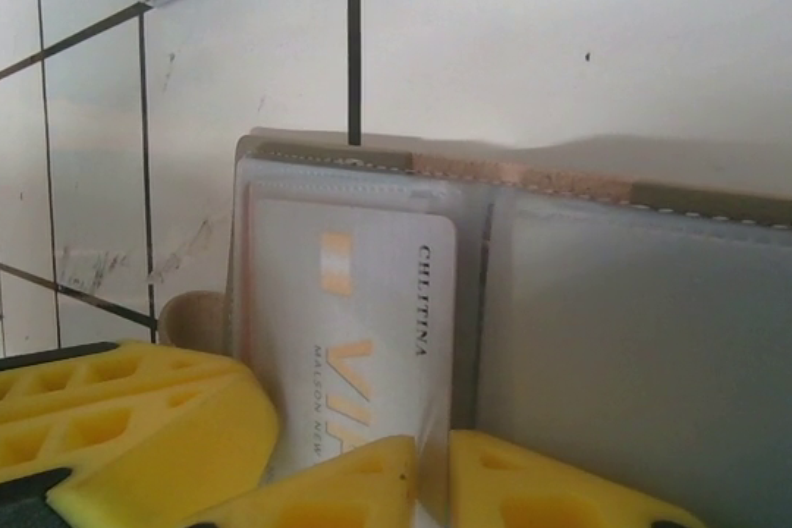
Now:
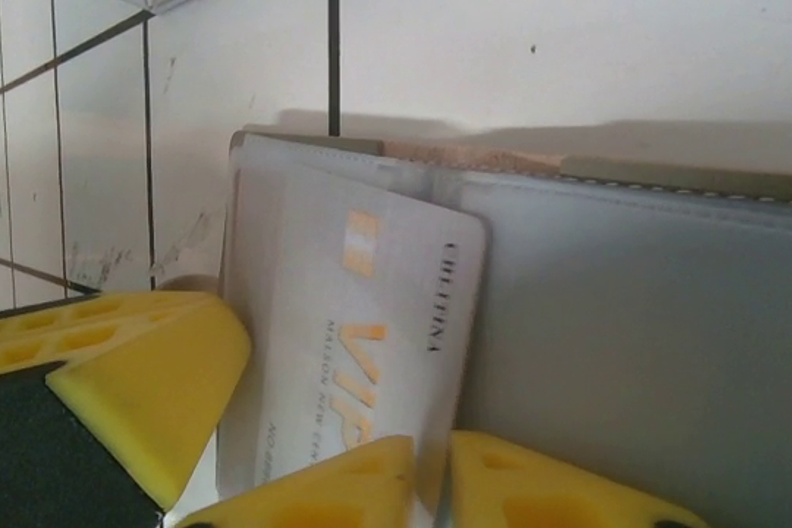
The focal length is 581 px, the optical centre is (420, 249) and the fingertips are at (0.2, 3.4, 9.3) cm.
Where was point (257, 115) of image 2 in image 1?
[266, 117]
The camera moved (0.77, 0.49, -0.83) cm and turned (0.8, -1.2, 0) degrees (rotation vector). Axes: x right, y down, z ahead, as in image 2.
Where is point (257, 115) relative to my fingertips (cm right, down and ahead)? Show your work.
Same point in image 1: (266, 117)
Lens distortion: small
Without the rotation = (266, 117) rotated by (-0.8, 1.2, 0) degrees = (279, 126)
Disparity in x = 279 - 257 = 22 px
Pixels from centre = 279 - 420 = -141 px
Depth = (focal length · move right - pixels from centre · move ahead) / disparity = (581 · 0.77 - (-141) · (-0.83)) / 22 = (447.37 - 117.03) / 22 = 330.34 / 22 = 15.0 cm
Right of the camera = (x - centre x) · depth / focal length = (257 - 420) · 15.0 / 581 = -4.2 cm
Down from the camera = (y - centre y) · depth / focal length = (115 - 249) · 15.0 / 581 = -3.5 cm
From the fingertips = (right, down, depth) - fingertips = (-4.2, -3.5, 15.0) - (0.2, 3.4, 9.3) = (-4.4, -6.9, 5.7) cm
Between the fingers? no
